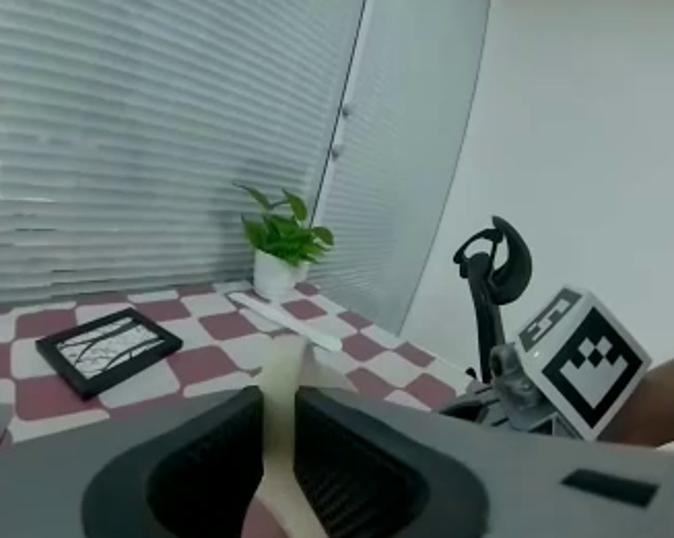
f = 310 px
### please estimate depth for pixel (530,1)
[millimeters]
Close to 1223 millimeters.

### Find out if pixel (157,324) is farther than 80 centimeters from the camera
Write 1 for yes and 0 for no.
0

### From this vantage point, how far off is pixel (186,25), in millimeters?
It's 371 millimeters away.

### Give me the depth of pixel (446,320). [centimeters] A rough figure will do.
The depth is 165 centimeters.

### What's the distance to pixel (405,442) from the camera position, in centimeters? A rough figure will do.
Pixel (405,442) sits about 7 centimeters away.

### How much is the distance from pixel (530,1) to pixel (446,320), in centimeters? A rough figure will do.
The distance is about 178 centimeters.

